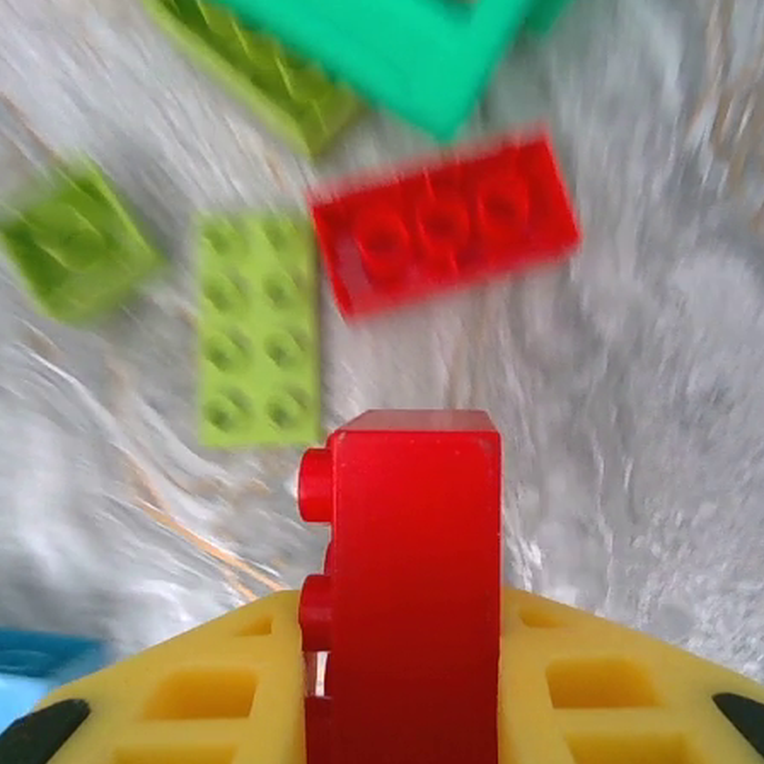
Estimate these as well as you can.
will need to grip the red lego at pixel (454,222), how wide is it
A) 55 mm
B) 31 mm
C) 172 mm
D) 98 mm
B

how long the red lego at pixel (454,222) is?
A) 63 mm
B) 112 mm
A

